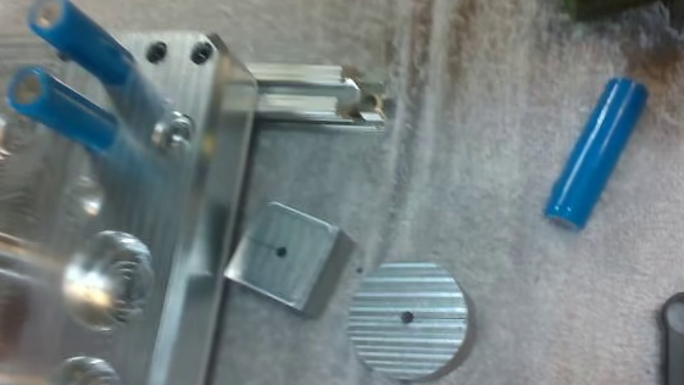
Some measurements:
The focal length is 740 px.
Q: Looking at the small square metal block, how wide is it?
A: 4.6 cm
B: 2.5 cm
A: A
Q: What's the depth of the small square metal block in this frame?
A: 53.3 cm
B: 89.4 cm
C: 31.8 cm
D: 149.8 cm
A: C
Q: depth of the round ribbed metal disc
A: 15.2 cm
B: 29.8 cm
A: B
